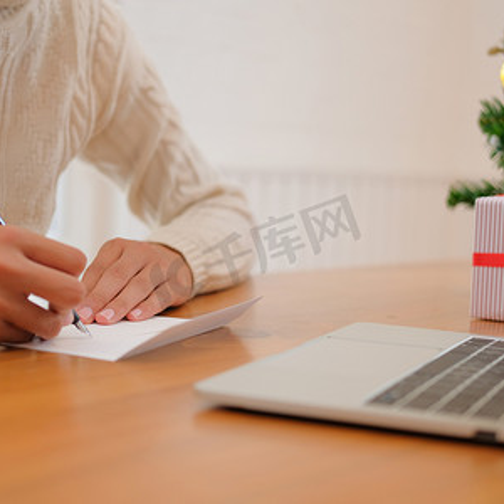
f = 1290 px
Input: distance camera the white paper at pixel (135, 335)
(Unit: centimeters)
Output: Approx. 86.6 cm.
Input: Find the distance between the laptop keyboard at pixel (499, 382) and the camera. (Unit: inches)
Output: Approx. 28.3 in.
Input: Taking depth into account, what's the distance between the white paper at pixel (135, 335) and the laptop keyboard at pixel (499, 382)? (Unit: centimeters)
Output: Approx. 26.3 cm.
